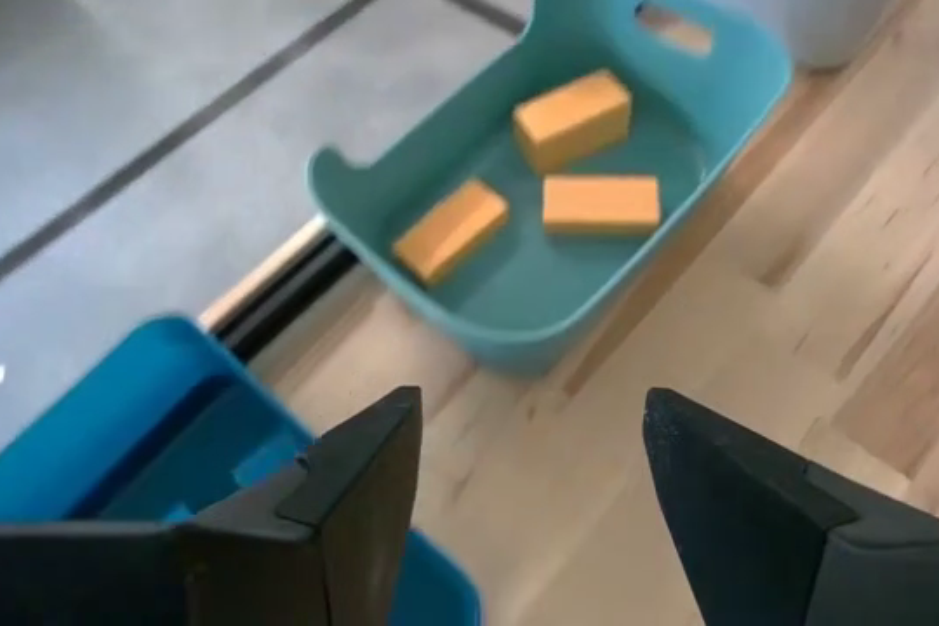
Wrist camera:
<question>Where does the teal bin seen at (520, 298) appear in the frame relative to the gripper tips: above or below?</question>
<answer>above</answer>
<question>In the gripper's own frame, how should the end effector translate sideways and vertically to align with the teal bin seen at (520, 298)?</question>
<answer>0.4 cm to the right, 3.5 cm down</answer>
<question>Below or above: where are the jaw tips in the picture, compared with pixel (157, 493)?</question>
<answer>above</answer>
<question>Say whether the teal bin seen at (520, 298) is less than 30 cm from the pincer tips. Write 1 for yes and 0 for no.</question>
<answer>1</answer>
